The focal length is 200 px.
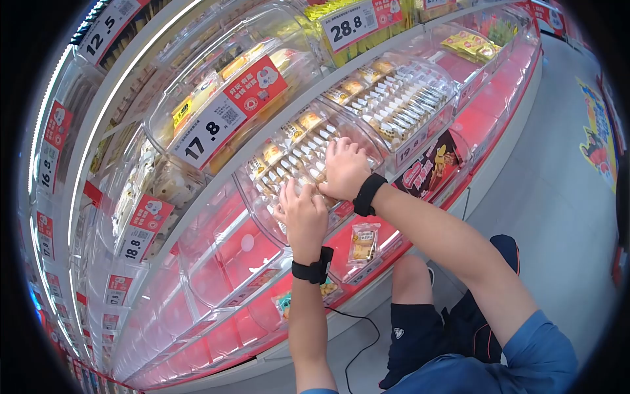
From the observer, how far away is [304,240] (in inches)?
12.60

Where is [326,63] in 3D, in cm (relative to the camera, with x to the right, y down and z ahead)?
(0.2, -23.1, 28.1)

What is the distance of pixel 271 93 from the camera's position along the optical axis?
0.232 metres

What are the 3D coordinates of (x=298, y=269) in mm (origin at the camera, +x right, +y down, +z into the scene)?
(-43, 111, 310)

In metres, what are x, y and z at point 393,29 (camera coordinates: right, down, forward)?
(0.124, -0.308, 0.248)

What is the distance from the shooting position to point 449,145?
457 millimetres

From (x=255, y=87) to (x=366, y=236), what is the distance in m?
0.478

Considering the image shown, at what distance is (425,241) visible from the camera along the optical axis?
231mm

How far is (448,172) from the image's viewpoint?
1.607 ft

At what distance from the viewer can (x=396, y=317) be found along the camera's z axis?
0.425 meters

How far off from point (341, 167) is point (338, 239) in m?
0.516

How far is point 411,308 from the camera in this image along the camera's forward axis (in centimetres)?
41.7

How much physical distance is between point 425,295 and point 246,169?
54.4cm

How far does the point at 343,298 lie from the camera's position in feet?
1.730

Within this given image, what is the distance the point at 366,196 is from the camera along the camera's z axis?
273 mm
